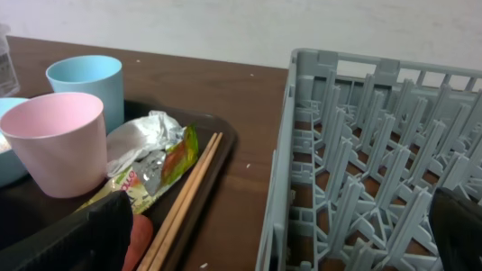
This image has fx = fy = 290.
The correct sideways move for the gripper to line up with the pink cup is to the left.
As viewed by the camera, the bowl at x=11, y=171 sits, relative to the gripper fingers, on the left.
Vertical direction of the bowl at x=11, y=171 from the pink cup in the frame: down
